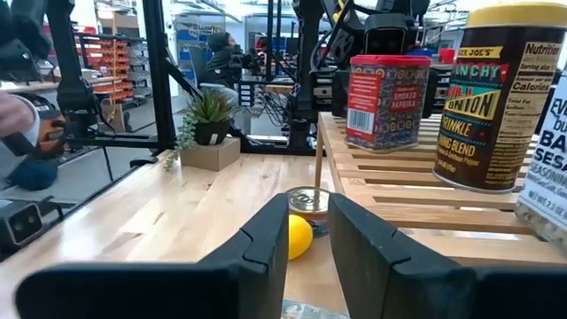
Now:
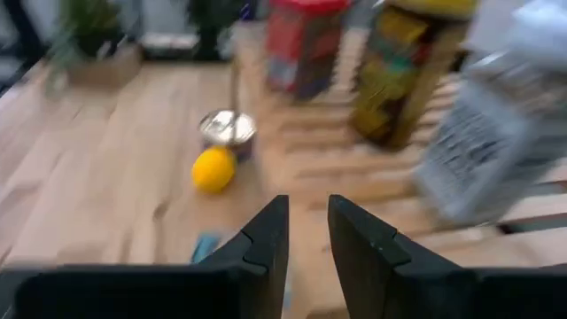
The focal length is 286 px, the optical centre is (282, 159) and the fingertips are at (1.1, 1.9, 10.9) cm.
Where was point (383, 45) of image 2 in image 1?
[461, 75]
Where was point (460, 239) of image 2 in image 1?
out of view
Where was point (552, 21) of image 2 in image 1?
out of view
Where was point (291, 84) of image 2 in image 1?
[369, 132]
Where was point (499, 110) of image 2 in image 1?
out of view
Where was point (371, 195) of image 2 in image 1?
[466, 224]
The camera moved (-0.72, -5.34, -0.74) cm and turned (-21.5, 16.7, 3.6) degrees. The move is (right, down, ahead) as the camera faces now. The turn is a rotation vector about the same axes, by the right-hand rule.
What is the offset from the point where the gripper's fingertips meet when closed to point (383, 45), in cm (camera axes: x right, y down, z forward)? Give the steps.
Same point in image 1: (461, 75)
Lens distortion: small
With the camera's turn undone = (461, 75) rotated by (21.5, -16.7, -3.6) degrees = (374, -51)
Disparity in y = -51 - 45 = -96 px
Pixels from centre = -51 - 159 = -210 px
Depth = (focal length × move down - pixels from centre × move ahead) / disparity = (286 × (-5.34) - (-210) × (-0.74)) / (-96) = (-1527.24 - 155.4) / (-96) = -1682.64 / (-96) = 17.5 cm
Right of the camera = (x - centre x) × depth / focal length = (383 - 282) × 17.5 / 286 = 6.2 cm
Down from the camera = (y - centre y) × depth / focal length = (45 - 159) × 17.5 / 286 = -7.0 cm
From the fingertips = (right, down, depth) - fingertips = (6.2, -7.0, 17.5) - (1.1, 1.9, 10.9) = (5.1, -8.9, 6.6) cm
Is that point where the fingertips would close? no
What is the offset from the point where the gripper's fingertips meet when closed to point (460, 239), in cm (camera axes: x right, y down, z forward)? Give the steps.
Same point in image 1: out of view, so can't triangulate
Depth ≈ 15.7 cm
Right of the camera = (x - centre x) × depth / focal length = (460 - 282) × 15.7 / 286 = 9.8 cm
Down from the camera = (y - centre y) × depth / focal length = (239 - 159) × 15.7 / 286 = 4.4 cm
From the fingertips = (right, down, depth) - fingertips = (9.8, 4.4, 15.7) - (1.1, 1.9, 10.9) = (8.7, 2.5, 4.8) cm
Is that point where the fingertips would close? no
